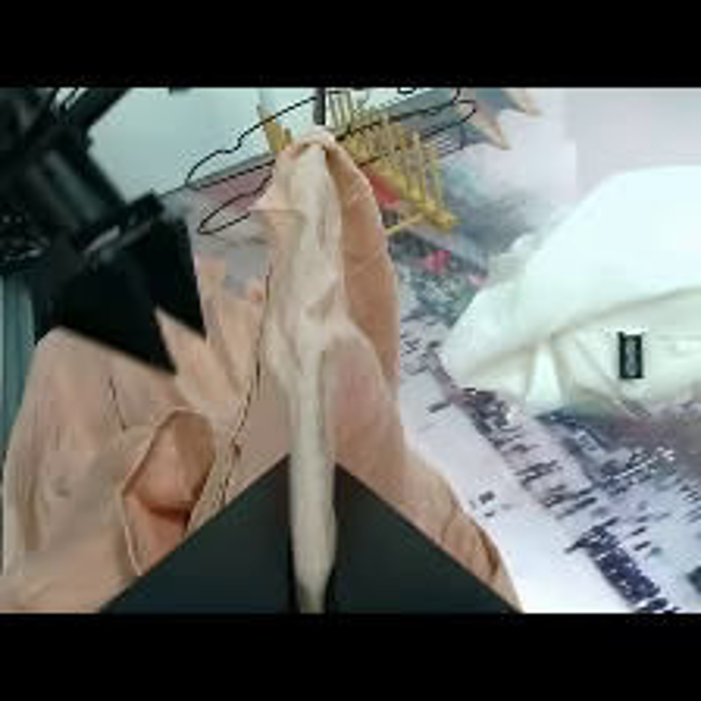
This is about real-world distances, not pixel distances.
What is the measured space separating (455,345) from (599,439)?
0.484 ft

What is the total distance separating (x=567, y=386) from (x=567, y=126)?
1.694 ft

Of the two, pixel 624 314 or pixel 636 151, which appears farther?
pixel 636 151

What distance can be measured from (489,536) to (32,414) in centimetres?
49.4

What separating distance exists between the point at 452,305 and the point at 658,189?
0.703 ft

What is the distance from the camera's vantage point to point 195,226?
103.5 centimetres

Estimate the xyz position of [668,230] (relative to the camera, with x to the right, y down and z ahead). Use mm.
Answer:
(318, -139, 629)

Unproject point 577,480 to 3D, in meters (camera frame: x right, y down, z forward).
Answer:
(0.212, 0.071, 0.557)

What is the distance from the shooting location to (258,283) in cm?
87.4

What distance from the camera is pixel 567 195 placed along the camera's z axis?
2.774 ft

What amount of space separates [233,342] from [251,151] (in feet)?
1.843

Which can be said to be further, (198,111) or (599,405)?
(198,111)

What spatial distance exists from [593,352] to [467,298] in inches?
6.70

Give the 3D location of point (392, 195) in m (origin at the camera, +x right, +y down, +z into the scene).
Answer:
(0.115, -0.250, 0.930)

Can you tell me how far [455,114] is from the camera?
1076 millimetres

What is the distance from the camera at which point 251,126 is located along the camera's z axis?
3.781ft

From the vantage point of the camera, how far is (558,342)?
612 mm

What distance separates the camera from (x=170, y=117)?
1116 mm

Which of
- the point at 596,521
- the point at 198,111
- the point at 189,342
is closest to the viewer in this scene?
the point at 596,521

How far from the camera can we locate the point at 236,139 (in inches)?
45.59

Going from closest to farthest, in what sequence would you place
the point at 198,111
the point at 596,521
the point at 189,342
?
the point at 596,521 → the point at 189,342 → the point at 198,111

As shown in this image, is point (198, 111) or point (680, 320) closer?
point (680, 320)

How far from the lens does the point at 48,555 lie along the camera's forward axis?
56.0 cm
